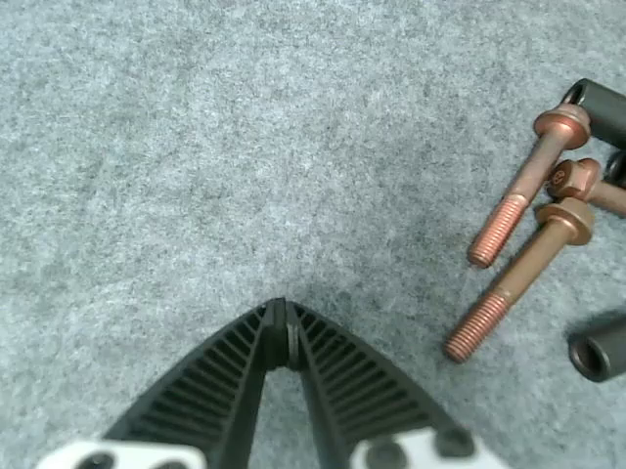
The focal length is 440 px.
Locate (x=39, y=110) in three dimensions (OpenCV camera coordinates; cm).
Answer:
(-10.1, -4.6, 16.4)

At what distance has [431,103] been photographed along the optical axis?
0.608 feet

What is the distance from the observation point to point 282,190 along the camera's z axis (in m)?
0.167

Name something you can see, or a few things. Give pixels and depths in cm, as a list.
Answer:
- sleeve (599,350): 14.9 cm

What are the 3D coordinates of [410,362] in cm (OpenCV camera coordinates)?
(3.5, 4.5, 15.6)

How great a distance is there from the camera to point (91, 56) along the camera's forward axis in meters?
0.173

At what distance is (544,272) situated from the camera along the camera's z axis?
0.561ft

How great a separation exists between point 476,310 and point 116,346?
4.88 inches

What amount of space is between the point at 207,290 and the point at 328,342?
0.062 metres

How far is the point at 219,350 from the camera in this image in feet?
0.346

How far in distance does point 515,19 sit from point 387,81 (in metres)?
0.073

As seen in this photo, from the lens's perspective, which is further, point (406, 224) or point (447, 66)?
point (447, 66)

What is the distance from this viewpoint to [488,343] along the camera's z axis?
16.1cm

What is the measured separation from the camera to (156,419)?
8.3cm

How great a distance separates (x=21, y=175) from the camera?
157 mm

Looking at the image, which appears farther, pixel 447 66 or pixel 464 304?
pixel 447 66

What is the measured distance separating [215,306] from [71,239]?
5.5 cm
